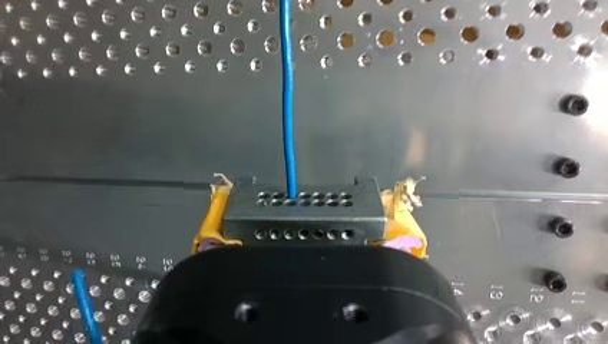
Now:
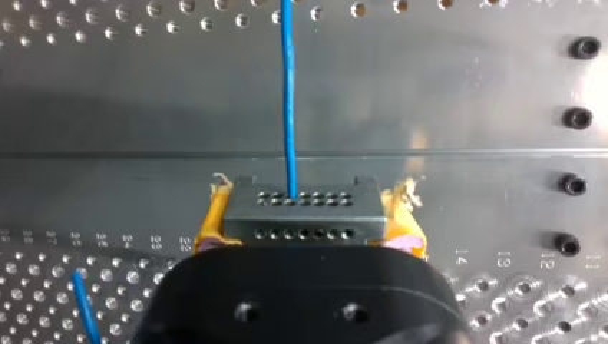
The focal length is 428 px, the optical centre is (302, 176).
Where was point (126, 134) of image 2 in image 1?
[142, 163]
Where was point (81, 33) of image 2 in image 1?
[101, 68]
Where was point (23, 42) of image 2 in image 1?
[45, 73]
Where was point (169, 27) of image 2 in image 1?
[187, 67]
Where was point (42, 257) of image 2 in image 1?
[57, 274]
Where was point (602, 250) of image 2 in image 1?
[587, 287]
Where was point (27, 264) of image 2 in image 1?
[42, 280]
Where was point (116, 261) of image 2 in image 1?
[129, 281]
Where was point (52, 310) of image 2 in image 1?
[65, 324]
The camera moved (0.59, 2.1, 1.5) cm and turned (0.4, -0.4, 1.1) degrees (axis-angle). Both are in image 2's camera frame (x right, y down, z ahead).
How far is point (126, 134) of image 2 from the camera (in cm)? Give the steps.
In image 1: (142, 163)
Lens distortion: small
Corrected for the turn = (142, 163) rotated by (-0.4, 0.4, -1.1) degrees = (145, 169)
Shift in y = 169 - 134 = 35 px
Pixels from centre = 169 - 176 = -7 px
Depth = (focal length × move down - pixels from centre × move ahead) / shift = (428 × 2.1 - (-7) × 1.5) / 35 = (898.8 - (-10.5)) / 35 = 909.3 / 35 = 26.0 cm
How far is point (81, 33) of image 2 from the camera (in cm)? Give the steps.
In image 1: (101, 68)
Lens distortion: small
Corrected for the turn = (101, 68) rotated by (-0.4, 0.4, -1.1) degrees = (103, 75)
Shift in y = 75 - 33 = 42 px
Pixels from centre = 75 - 176 = -101 px
Depth = (focal length × move down - pixels from centre × move ahead) / shift = (428 × 2.1 - (-101) × 1.5) / 42 = (898.8 - (-151.5)) / 42 = 1050.3 / 42 = 25.0 cm
